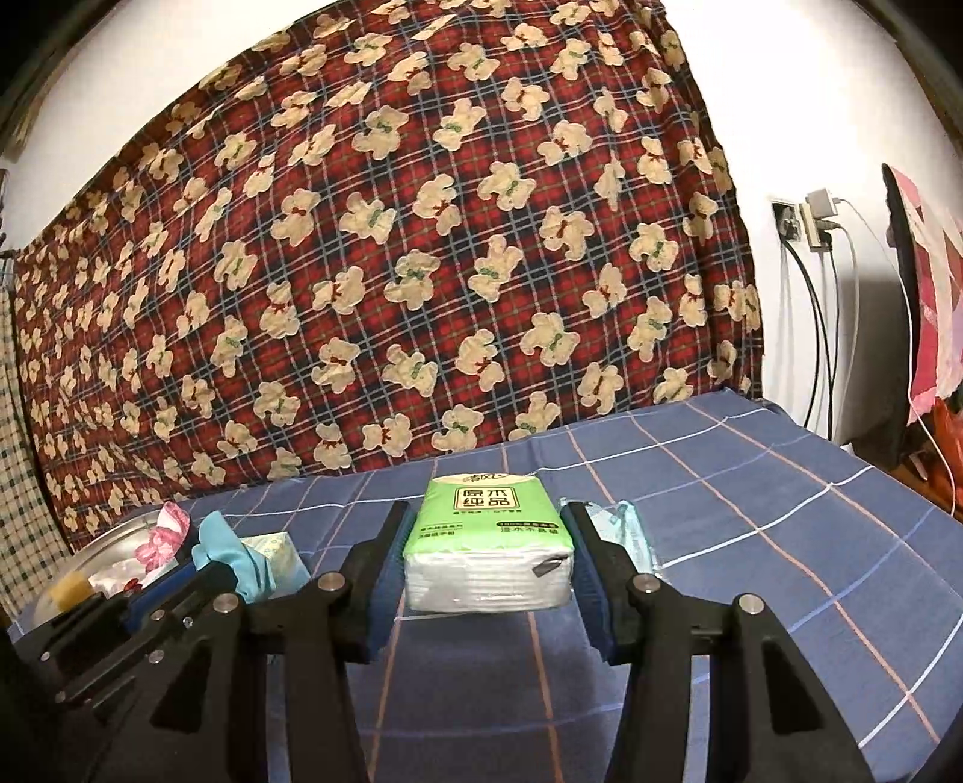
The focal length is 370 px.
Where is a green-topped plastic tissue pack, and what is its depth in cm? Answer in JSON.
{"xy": [489, 545], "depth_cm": 9.6}
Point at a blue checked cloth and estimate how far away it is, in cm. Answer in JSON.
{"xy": [744, 501], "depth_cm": 24.3}
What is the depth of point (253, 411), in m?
0.454
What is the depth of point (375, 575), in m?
0.079
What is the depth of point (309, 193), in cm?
36.5
